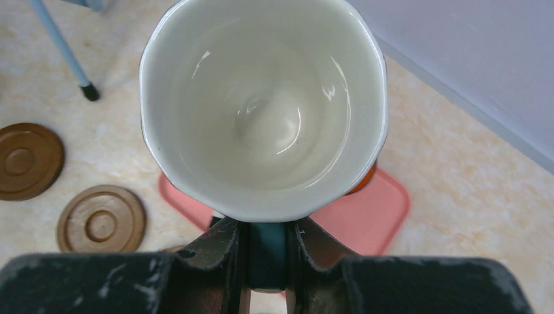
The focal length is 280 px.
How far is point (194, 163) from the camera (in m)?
0.100
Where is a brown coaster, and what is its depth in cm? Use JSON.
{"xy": [31, 147], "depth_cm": 38.7}
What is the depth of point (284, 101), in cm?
12.3
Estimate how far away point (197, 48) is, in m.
0.101
